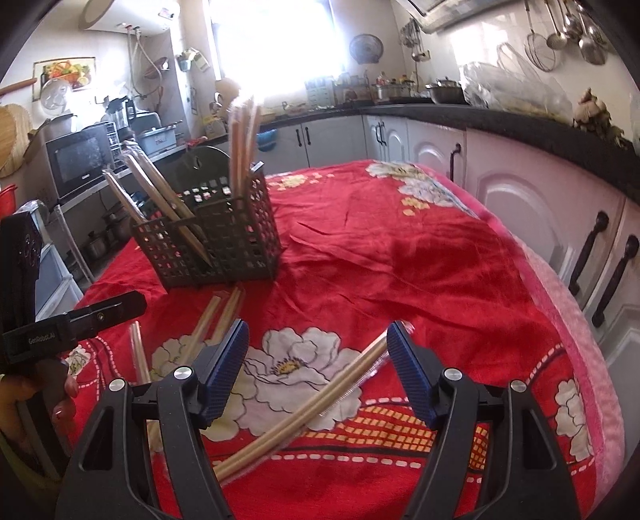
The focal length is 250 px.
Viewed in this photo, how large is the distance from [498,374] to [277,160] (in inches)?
66.64

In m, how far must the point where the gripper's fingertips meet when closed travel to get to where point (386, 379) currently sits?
0.071

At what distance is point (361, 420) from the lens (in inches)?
5.26

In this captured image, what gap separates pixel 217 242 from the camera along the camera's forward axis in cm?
25.3

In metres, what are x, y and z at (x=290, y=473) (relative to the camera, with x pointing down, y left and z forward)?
(0.129, 0.017, 0.109)

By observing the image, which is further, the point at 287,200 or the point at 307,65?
the point at 307,65

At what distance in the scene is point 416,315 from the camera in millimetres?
194

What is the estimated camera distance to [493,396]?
0.064 metres

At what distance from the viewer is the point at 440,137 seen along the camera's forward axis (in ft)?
1.746

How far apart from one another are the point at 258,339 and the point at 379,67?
2.268m

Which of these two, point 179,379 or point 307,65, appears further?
point 307,65

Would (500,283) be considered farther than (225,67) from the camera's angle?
No

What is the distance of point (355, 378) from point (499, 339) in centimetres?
11.9

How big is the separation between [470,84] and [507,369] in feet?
1.585

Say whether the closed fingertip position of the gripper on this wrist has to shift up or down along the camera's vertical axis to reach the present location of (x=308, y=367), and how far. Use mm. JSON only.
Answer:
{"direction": "down", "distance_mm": 44}

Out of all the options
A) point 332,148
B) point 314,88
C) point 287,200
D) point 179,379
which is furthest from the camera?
point 314,88

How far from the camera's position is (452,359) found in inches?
5.94

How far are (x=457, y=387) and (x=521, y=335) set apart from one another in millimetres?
141

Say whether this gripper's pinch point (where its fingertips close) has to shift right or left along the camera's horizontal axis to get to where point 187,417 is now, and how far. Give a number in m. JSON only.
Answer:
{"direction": "left", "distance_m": 0.039}

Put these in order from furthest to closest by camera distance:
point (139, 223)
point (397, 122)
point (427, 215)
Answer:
point (397, 122), point (427, 215), point (139, 223)

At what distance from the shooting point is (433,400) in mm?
65

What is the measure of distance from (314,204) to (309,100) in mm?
1851

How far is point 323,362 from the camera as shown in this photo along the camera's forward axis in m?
0.180

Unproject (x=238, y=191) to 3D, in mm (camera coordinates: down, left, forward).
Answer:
(-68, 76, 217)

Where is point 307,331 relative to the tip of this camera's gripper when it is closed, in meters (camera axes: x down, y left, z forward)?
(0.023, 0.011, 0.078)

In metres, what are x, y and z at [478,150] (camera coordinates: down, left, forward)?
(-0.228, -0.325, 0.381)

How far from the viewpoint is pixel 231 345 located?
3.69 inches
